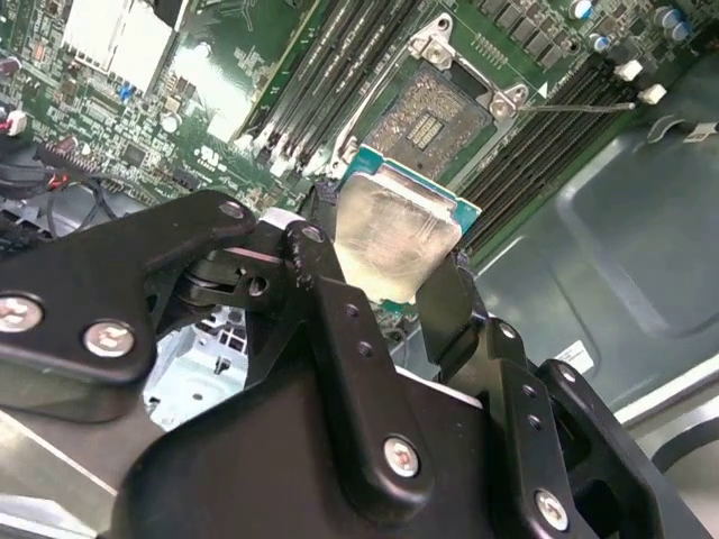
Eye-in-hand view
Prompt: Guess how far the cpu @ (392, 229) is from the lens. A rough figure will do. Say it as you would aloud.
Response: one hundred forty-four millimetres

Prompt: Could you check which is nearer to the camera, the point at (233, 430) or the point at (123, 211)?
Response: the point at (233, 430)

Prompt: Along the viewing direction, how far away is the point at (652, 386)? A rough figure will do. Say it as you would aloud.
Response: one hundred sixty-one millimetres

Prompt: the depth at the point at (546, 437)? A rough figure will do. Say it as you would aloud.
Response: eighty-three millimetres

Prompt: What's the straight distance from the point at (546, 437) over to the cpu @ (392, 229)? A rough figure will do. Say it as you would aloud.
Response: eighty millimetres

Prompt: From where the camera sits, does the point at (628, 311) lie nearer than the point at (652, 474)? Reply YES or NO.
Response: NO

